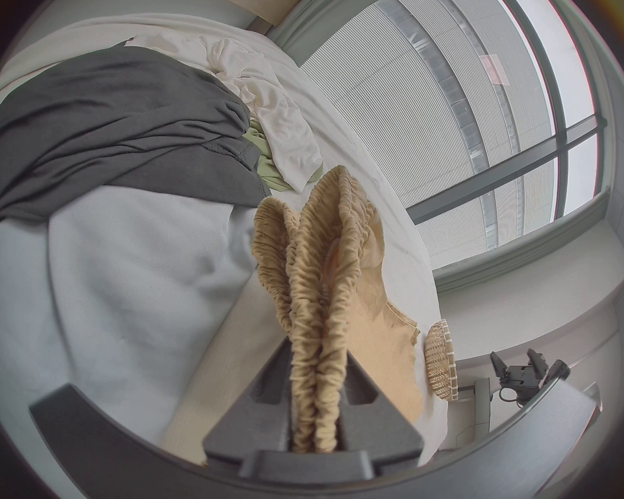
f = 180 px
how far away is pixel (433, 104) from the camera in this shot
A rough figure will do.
Approx. 76 centimeters.
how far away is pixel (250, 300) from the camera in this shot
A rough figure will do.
Approx. 15 centimeters.
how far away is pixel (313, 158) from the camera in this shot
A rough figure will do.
Approx. 27 centimeters.
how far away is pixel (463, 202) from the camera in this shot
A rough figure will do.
Approx. 106 centimeters.
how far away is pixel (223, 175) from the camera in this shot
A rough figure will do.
Approx. 13 centimeters.
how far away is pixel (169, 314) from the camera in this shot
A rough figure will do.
Approx. 8 centimeters.
